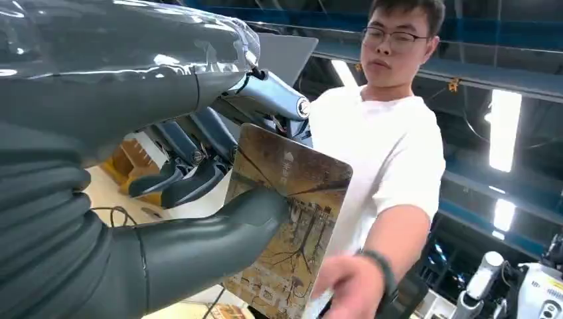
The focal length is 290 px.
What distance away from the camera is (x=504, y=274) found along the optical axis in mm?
1590

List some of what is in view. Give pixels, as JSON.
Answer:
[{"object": "card", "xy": [292, 220]}]

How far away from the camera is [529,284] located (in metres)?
1.47
